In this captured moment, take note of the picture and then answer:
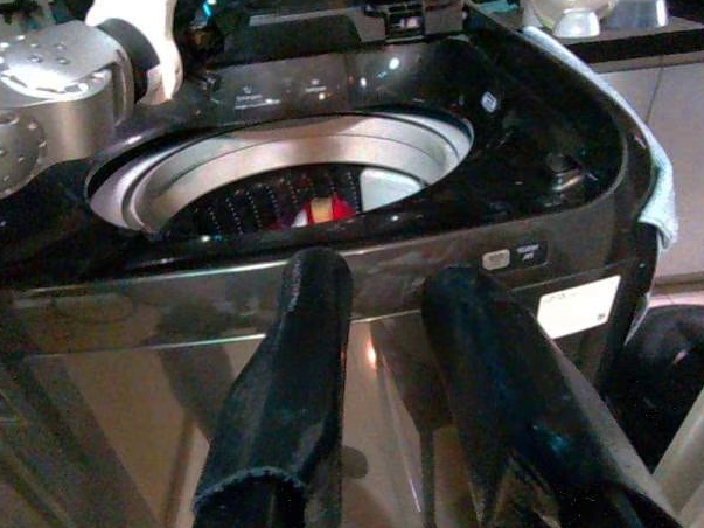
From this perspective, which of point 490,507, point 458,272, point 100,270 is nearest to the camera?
point 490,507

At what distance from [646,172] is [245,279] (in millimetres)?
288

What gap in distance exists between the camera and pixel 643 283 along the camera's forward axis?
34.8 centimetres

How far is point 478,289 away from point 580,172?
11.32 inches

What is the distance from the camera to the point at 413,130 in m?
0.62

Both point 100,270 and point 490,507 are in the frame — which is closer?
point 490,507

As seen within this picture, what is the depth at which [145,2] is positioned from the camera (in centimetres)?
28.5

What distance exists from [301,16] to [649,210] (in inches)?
20.81

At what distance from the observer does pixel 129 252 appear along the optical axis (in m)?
0.32

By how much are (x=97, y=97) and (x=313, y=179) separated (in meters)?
0.48

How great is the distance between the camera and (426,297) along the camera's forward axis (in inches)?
3.92

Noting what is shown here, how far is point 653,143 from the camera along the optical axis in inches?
13.76

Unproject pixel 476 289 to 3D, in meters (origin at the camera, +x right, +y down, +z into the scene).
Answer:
(0.023, 0.005, 0.087)

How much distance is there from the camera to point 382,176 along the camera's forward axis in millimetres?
681

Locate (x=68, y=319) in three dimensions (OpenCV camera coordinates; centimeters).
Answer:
(-18.7, 3.7, 31.3)

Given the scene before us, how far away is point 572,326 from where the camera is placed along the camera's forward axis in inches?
13.47

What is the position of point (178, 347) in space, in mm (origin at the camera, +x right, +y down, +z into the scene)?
(-119, 57, 324)

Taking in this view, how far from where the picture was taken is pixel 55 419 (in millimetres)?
373

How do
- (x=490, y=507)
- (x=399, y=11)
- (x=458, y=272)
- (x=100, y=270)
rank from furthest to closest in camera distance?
(x=399, y=11), (x=100, y=270), (x=458, y=272), (x=490, y=507)

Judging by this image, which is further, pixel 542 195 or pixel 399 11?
pixel 399 11

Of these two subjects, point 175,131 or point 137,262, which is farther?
point 175,131

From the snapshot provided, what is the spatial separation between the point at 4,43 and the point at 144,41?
0.234ft

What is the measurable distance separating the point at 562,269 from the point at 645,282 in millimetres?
85
